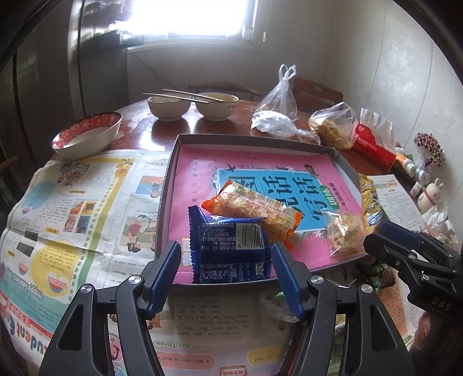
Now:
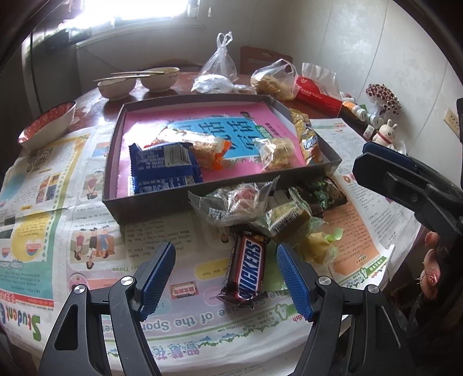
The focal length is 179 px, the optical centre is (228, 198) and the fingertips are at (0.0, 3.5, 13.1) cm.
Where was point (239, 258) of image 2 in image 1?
[295, 351]
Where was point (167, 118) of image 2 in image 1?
[226, 161]
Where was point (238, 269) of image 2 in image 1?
[292, 362]
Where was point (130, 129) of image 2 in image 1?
[184, 169]
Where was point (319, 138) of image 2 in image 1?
[382, 213]
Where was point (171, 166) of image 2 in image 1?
[242, 249]
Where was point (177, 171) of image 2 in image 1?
[248, 256]
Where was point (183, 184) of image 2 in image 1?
[253, 272]
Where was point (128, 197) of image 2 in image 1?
[191, 284]
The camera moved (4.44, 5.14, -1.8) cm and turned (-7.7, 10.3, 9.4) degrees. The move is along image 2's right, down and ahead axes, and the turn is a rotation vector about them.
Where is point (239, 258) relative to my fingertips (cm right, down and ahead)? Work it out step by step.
Match in image 1: (295, 351)
Lens distortion: too large to triangulate
Estimated depth ≈ 14.0 cm
Right of the camera ≈ 0.9 cm
Down from the camera ≈ 4.9 cm
From the fingertips = (right, down, depth) − fingertips = (0.9, 4.9, 14.0) − (0.0, 3.5, 13.1) = (0.9, 1.4, 0.9) cm
Is that point where the fingertips would close? maybe
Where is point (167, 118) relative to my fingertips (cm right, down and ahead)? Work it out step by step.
Match in image 1: (226, 161)
Lens distortion: too large to triangulate
Estimated depth ≈ 27.3 cm
Right of the camera ≈ -10.5 cm
Down from the camera ≈ -13.7 cm
From the fingertips = (right, down, depth) − fingertips = (-10.5, -13.7, 27.3) − (0.0, 3.5, 13.1) = (-10.5, -17.2, 14.2) cm
Is that point where the fingertips would close? no
